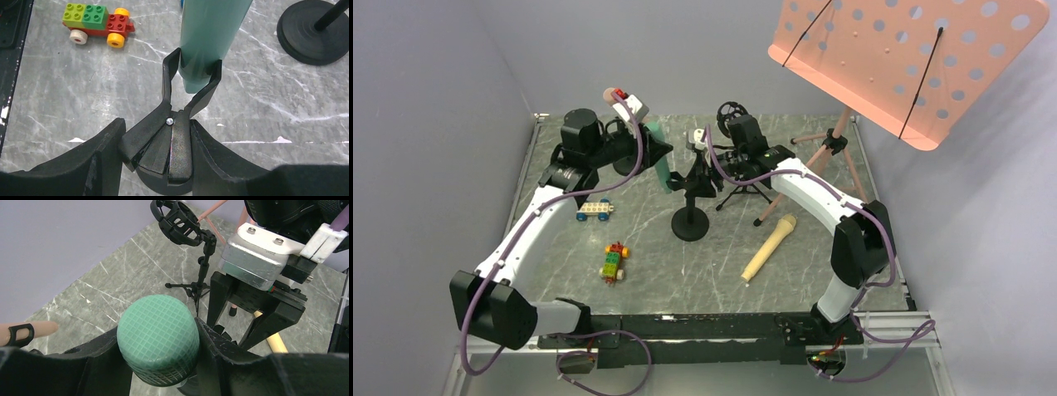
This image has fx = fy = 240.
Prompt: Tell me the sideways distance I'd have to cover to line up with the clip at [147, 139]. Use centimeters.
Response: 0.4 cm to the left

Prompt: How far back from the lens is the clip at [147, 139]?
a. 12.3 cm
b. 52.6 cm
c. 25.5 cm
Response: a

